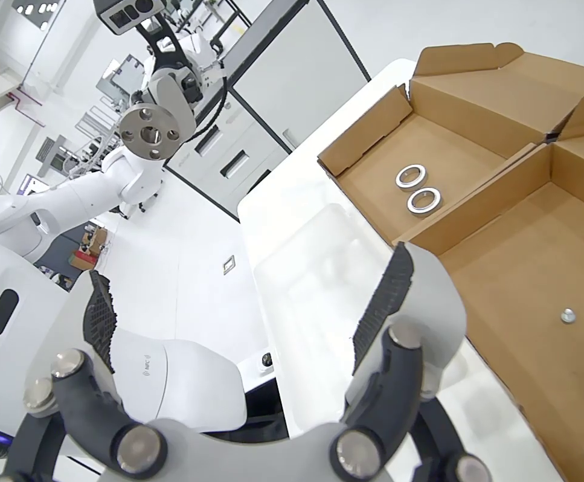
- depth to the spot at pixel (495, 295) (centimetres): 37.7
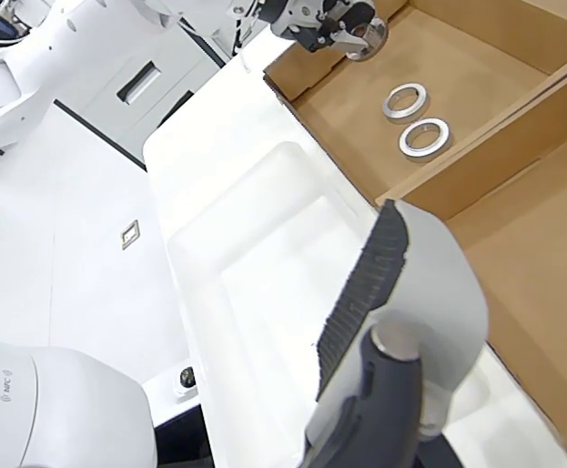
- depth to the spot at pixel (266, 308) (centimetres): 53.4
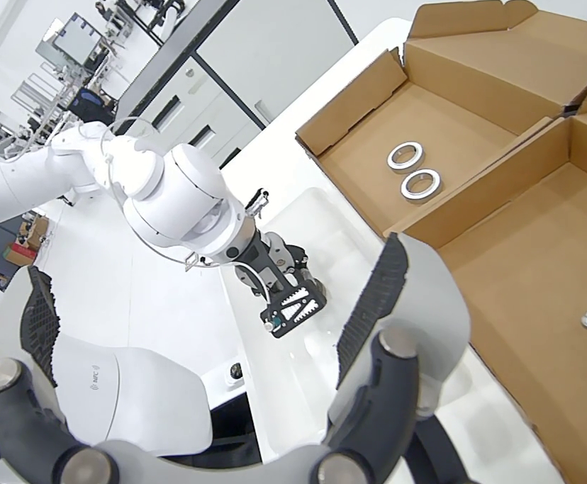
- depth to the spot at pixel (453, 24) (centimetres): 62.3
